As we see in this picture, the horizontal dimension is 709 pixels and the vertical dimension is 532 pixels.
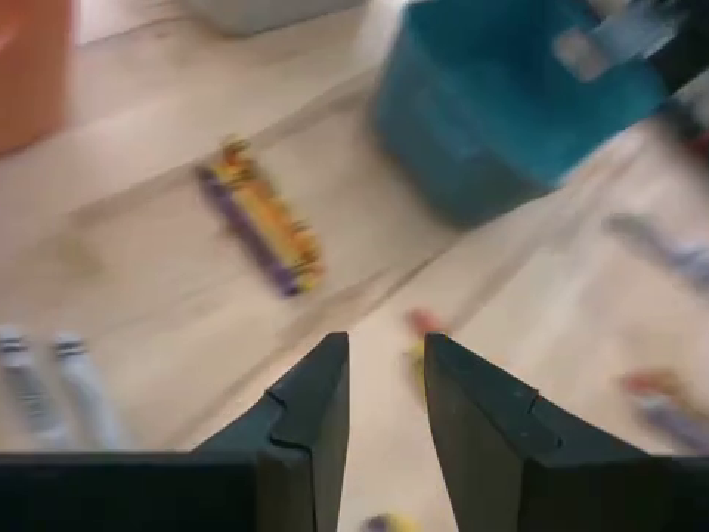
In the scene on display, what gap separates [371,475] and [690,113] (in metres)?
0.548

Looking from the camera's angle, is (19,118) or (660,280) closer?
(19,118)

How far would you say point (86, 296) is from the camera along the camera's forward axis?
219 millimetres

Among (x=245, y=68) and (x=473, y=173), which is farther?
(x=245, y=68)

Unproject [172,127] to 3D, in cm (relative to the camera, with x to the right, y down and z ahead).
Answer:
(-10.6, -8.0, 27.7)

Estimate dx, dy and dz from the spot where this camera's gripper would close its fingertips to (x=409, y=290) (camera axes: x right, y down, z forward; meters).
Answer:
(0.026, -0.005, 0.186)

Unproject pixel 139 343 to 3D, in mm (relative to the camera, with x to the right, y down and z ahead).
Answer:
(-100, 36, 219)

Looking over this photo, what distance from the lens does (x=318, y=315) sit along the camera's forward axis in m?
0.263

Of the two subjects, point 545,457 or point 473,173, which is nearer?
point 545,457

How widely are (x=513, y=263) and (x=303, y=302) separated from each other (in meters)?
0.164

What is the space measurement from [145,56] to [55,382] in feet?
0.656

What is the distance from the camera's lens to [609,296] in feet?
1.222

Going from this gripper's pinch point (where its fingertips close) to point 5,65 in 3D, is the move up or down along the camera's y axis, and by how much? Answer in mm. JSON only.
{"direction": "up", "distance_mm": 96}

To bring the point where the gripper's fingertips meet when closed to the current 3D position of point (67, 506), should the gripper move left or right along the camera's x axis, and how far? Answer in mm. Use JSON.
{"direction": "left", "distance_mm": 30}

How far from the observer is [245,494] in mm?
35

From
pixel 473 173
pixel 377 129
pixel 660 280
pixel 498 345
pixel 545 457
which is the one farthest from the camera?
pixel 660 280

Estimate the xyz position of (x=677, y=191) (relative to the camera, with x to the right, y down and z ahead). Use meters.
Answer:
(0.329, -0.076, 0.491)

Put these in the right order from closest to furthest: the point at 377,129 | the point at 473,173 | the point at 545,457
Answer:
the point at 545,457 < the point at 473,173 < the point at 377,129

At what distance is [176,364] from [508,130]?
322mm

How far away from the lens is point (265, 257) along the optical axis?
259mm

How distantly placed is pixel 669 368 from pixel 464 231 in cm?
19.5

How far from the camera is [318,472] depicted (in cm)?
6.0

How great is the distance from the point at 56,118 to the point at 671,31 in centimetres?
57.3

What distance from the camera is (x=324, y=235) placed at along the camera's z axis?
0.288 metres

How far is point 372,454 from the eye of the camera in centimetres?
24.2

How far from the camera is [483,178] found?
0.281m

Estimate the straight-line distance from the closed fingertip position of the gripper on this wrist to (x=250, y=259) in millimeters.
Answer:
166
